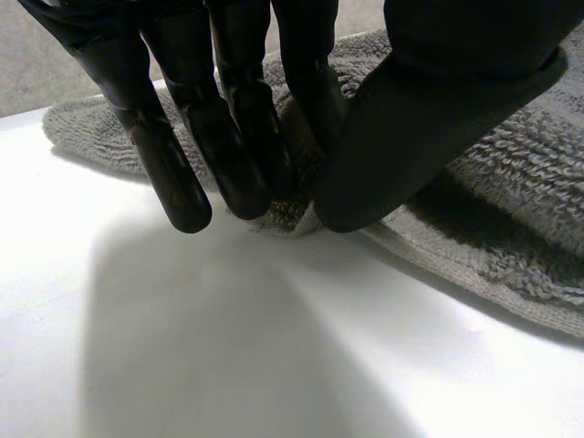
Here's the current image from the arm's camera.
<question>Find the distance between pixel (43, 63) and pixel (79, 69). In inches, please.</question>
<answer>roughly 1.8 in</answer>
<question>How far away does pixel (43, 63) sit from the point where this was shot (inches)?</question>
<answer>Its depth is about 20.4 in.</answer>
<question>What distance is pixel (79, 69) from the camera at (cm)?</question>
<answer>Depth: 54.0 cm.</answer>
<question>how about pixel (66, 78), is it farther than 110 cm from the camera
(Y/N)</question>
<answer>N</answer>
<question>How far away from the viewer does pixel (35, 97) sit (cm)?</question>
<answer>It's 52.8 cm away.</answer>
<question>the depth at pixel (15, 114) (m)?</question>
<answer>It's 0.525 m away.</answer>
